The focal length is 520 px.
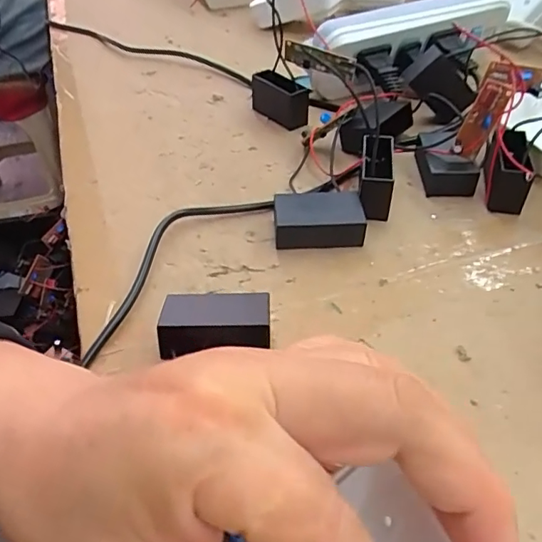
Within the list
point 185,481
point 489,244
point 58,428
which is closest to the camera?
point 185,481

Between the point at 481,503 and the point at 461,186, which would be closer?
the point at 481,503

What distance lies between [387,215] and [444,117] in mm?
140

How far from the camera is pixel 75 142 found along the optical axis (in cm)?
38.3

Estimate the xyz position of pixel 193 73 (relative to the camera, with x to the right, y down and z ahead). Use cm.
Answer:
(-7.0, -17.8, 46.3)

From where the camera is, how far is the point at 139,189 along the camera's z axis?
332 mm

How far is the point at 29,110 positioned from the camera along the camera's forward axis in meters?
1.281

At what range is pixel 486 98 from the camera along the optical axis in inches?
11.79

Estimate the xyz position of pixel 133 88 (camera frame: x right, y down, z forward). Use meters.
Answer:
(-0.122, -0.161, 0.451)

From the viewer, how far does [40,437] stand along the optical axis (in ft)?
0.418

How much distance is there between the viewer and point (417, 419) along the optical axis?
119mm

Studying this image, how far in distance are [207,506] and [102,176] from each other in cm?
28.2

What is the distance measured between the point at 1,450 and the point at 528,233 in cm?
27.7

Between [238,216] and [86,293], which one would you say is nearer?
[86,293]

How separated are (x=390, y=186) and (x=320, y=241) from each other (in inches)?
1.97

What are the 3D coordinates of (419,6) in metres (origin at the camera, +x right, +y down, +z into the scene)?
(0.114, -0.204, 0.406)

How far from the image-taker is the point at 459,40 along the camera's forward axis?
16.66 inches

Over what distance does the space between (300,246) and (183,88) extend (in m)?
0.229

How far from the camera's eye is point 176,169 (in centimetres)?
35.0

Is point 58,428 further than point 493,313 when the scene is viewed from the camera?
No

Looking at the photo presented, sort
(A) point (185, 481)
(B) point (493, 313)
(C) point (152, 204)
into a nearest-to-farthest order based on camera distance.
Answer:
(A) point (185, 481) < (B) point (493, 313) < (C) point (152, 204)

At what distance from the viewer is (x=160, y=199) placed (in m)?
0.321

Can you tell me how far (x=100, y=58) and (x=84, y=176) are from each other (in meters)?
0.221
